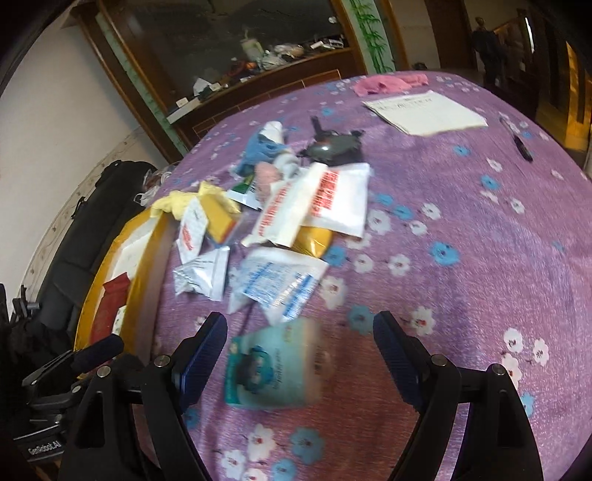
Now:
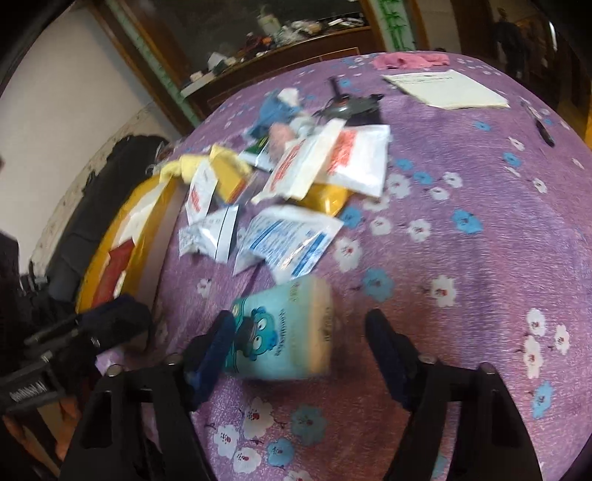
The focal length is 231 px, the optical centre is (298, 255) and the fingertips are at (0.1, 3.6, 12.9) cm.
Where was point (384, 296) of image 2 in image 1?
[368, 330]
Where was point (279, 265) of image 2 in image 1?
[271, 306]
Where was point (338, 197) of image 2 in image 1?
[322, 238]
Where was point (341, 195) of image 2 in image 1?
[325, 236]
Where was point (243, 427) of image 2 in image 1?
[248, 451]
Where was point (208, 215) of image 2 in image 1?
[201, 255]
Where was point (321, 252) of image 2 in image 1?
[309, 293]
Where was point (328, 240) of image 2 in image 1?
[315, 281]
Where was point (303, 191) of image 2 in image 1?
[289, 237]
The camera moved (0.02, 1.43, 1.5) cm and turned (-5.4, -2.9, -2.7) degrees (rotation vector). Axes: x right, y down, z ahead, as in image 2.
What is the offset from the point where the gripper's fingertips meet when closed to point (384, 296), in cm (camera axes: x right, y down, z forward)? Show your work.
In image 1: (368, 330)
Lens distortion: too large to triangulate
Depth: about 13.5 cm
Right of the camera: about 5.3 cm
Down from the camera: about 2.5 cm
From the fingertips = (right, down, depth) - fingertips = (5.3, 2.5, 13.5) - (0.1, 3.6, 12.9) = (5.2, -1.1, 0.6) cm
Would the fingertips close on that exact spot? no
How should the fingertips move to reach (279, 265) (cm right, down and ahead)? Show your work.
In image 1: (271, 306)
Lens distortion: too large to triangulate
Depth: about 15.8 cm
Right of the camera = (x - centre x) * depth / focal length = (279 - 298) * 15.8 / 231 = -1.3 cm
Down from the camera = (y - centre y) * depth / focal length = (265 - 255) * 15.8 / 231 = 0.7 cm
From the fingertips = (right, down, depth) - fingertips = (-1.3, 0.7, 15.8) - (0.1, 3.6, 12.9) = (-1.4, -2.9, 2.9) cm
Would the fingertips close on that exact spot? no
